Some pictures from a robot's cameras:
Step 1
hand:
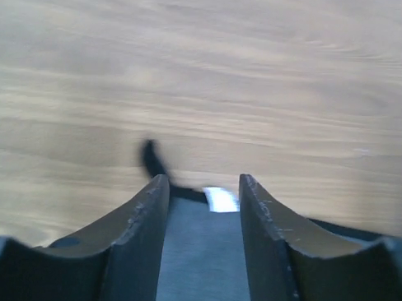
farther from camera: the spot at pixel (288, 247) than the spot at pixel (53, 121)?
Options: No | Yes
No
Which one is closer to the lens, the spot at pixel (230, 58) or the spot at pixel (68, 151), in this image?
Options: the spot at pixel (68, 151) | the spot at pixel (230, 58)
the spot at pixel (68, 151)
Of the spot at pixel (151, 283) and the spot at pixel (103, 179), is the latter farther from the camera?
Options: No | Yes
Yes
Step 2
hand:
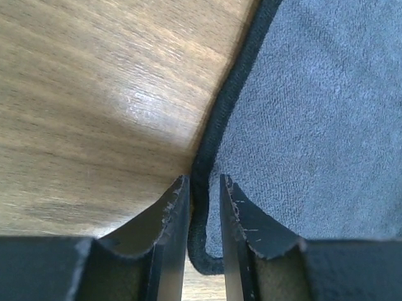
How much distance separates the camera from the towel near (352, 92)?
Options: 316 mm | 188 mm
188 mm
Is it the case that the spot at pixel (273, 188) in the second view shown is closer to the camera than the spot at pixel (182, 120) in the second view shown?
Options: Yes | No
No
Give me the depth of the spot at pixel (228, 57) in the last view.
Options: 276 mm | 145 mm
145 mm
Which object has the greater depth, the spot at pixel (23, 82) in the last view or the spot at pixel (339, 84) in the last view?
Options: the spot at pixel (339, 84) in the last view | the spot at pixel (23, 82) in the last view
the spot at pixel (339, 84) in the last view
